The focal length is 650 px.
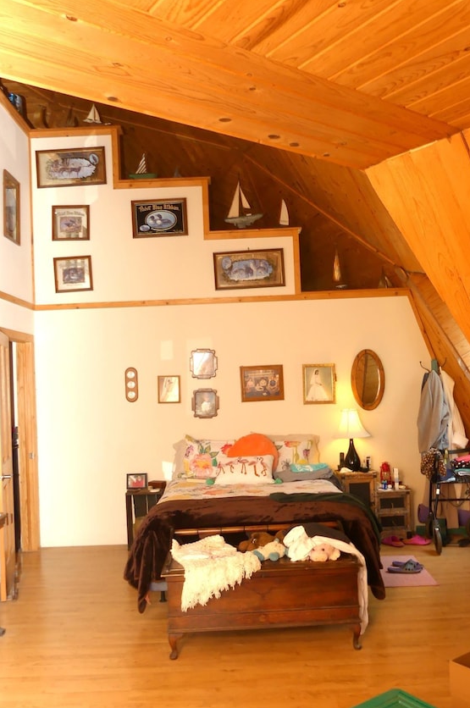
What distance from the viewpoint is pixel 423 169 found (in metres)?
2.15

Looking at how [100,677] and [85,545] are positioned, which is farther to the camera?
[85,545]

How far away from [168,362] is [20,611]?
277 cm

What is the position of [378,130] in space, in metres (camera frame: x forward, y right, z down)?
(2.00, 0.44, -0.68)

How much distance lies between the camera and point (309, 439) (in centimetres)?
639

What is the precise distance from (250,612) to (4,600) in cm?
213

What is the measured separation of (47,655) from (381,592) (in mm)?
2166

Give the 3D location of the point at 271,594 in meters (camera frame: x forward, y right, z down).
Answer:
(3.81, 0.21, 1.42)

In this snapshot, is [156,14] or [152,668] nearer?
[156,14]

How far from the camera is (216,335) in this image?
6630mm

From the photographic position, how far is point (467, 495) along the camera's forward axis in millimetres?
6415

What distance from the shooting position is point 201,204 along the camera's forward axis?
263 inches

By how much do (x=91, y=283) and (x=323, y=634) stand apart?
4101mm

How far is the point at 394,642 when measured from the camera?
12.8 feet

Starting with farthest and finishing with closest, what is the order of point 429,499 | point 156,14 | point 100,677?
point 429,499, point 100,677, point 156,14

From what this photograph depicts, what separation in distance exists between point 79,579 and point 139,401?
1885 mm

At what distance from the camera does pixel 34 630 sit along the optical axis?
4.28 meters

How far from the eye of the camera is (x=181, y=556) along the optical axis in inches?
154

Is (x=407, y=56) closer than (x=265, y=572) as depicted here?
Yes

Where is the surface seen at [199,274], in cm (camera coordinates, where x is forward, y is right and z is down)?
(665, -36, -80)

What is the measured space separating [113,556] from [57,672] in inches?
94.3

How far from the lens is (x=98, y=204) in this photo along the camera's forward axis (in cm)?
667

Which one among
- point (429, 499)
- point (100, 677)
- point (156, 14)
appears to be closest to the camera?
point (156, 14)
